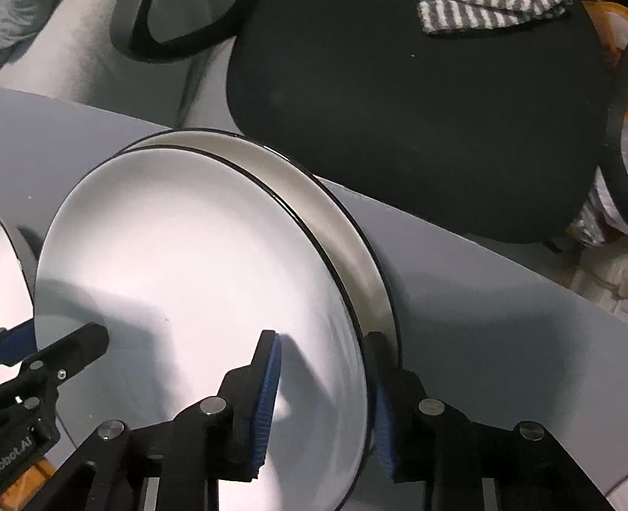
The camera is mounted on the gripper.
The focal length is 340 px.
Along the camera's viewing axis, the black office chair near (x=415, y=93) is 309 mm out.
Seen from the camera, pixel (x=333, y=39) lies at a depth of 317 mm.
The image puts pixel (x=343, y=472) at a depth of 94 mm.
